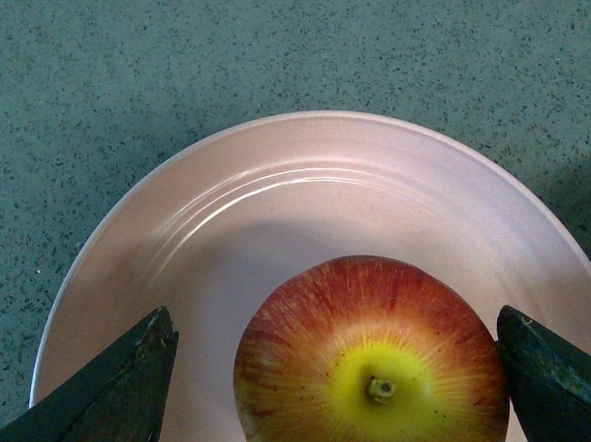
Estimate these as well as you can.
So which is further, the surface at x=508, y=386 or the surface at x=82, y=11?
the surface at x=82, y=11
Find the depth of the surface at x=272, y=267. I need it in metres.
approx. 0.165 meters
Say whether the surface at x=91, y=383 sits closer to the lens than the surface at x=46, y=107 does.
yep
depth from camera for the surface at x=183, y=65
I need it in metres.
approx. 0.217 meters
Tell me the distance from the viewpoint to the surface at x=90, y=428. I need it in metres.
approx. 0.064 meters
